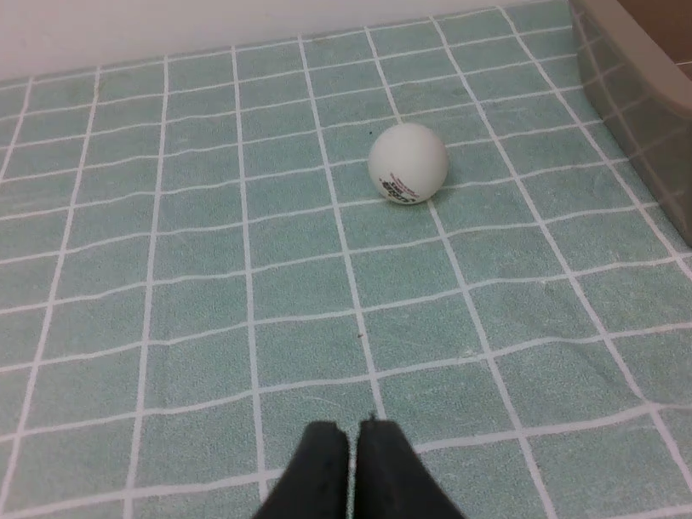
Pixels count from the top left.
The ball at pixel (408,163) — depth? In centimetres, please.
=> 35.3 centimetres.
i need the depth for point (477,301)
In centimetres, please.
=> 30.8 centimetres.
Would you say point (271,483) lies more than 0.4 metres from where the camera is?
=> No.
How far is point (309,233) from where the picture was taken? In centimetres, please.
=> 35.1 centimetres.
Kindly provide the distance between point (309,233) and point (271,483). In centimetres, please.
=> 13.2 centimetres.
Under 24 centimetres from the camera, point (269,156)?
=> No.
